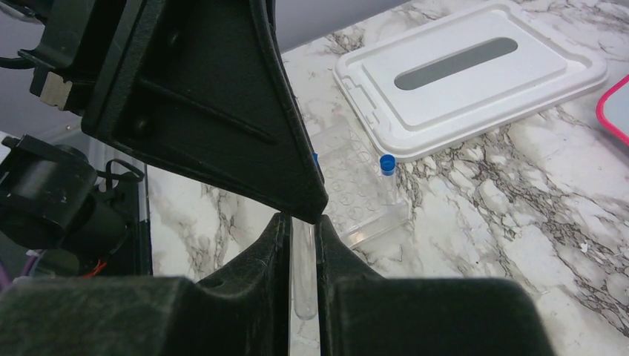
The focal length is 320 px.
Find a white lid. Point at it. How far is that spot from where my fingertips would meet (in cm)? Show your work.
Where the fingertips would meet: at (304, 220), depth ≈ 14.9 cm
White lid: at (479, 68), depth ≈ 40.9 cm
Forward = object depth − fingertip depth = 40.9 − 14.9 = 26.0 cm
Right of the fingertips ≈ 21.4 cm
Down from the fingertips ≈ -16.1 cm
Total distance = √(forward² + right² + down²) = √(26.0² + 21.4² + (-16.1)²) = 37.3 cm
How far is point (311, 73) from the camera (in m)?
0.499
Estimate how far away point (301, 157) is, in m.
0.122
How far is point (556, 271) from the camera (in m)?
0.275
